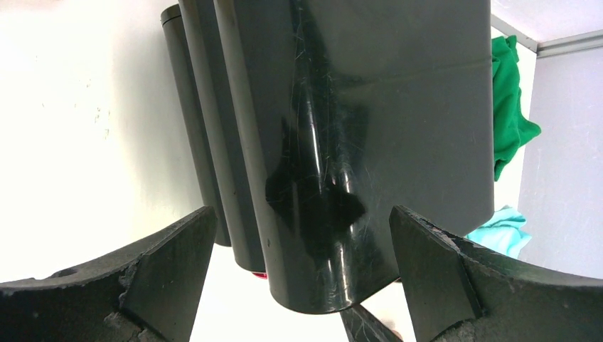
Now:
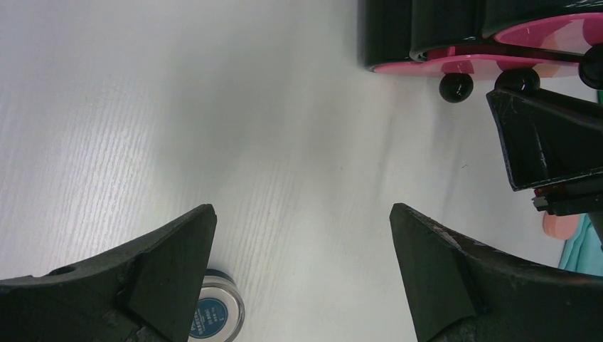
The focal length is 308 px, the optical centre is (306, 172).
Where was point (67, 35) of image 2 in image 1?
out of view
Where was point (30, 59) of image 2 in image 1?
out of view
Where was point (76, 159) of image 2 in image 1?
out of view
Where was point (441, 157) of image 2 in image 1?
hidden
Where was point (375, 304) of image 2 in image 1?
out of view
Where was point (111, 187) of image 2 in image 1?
out of view
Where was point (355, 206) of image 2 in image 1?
out of view
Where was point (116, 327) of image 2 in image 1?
on the gripper
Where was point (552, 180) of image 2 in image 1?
moved
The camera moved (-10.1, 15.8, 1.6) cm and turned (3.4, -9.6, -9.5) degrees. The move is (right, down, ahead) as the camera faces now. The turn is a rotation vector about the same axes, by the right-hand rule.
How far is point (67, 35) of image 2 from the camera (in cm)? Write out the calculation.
Same point in image 1: out of view, so can't triangulate
Depth by eye ≈ 20.4 cm
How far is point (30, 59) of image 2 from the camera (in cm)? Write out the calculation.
Same point in image 1: out of view, so can't triangulate
Depth by eye ≈ 19.8 cm
